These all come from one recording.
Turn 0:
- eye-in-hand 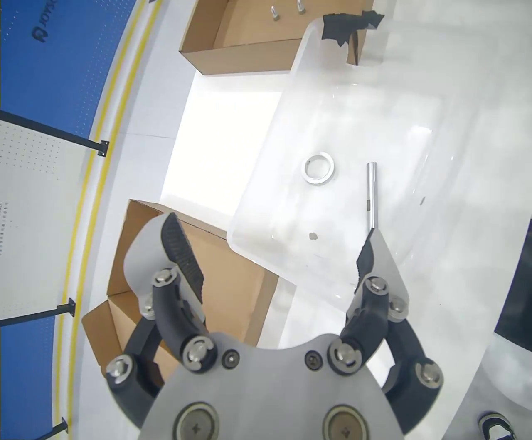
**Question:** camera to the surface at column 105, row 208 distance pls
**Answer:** The surface at column 105, row 208 sits about 157.4cm away.

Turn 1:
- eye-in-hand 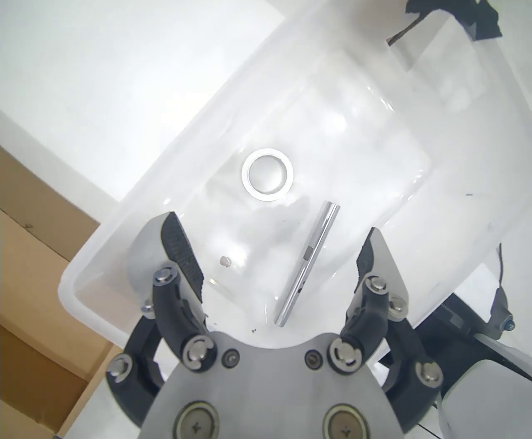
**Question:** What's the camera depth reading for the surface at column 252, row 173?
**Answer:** Looks like 20.3cm.

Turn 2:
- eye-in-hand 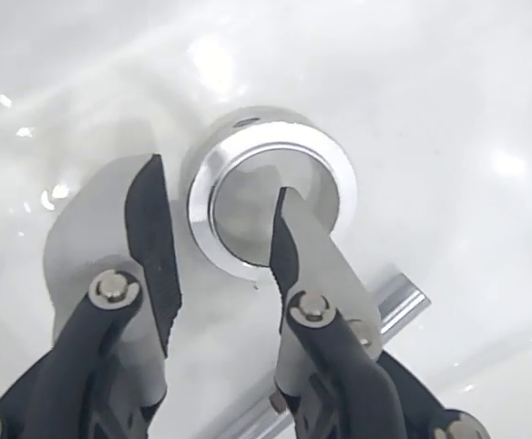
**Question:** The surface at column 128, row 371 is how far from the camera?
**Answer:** The depth is 8.7cm.

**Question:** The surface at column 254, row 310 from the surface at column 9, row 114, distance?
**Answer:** The distance is about 10.3cm.

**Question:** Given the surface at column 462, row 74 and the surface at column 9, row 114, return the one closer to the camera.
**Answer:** The surface at column 9, row 114 sits closer.

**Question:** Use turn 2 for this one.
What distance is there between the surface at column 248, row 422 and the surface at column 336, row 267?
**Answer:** Approximately 10.0cm.

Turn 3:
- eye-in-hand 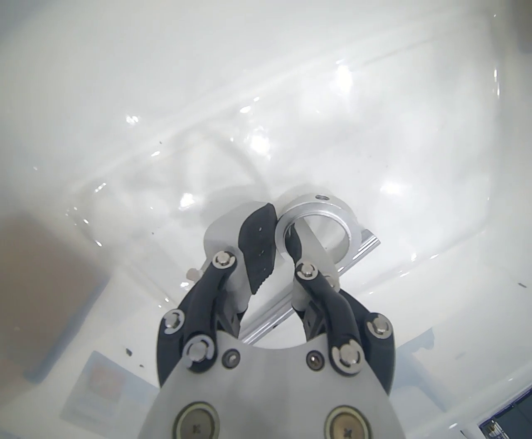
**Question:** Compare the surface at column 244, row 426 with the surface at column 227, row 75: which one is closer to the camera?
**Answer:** The surface at column 244, row 426.

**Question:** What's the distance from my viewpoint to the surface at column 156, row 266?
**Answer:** The depth is 13.3cm.

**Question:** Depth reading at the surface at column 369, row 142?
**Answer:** 11.7cm or so.

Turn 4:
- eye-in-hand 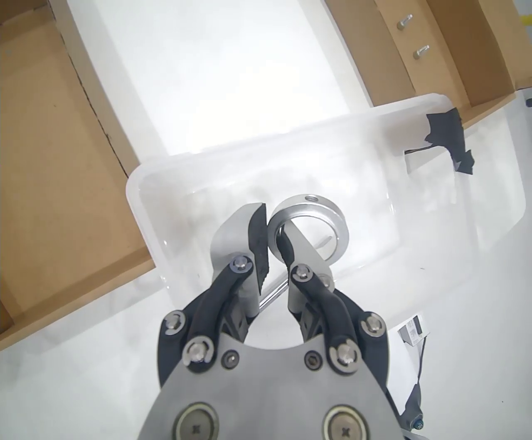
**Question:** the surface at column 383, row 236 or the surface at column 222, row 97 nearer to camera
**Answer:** It's the surface at column 222, row 97.

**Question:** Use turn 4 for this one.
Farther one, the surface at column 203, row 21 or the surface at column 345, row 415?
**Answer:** The surface at column 203, row 21 is further away.

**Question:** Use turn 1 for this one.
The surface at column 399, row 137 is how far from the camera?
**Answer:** Around 20.6cm.

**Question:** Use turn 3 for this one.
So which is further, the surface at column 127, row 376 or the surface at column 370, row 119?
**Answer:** My answer is the surface at column 127, row 376.

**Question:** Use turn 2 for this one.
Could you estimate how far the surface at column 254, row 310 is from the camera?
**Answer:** Roughly 15.9cm.

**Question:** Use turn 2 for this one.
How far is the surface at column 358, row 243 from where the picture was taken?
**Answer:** It's about 15.9cm away.

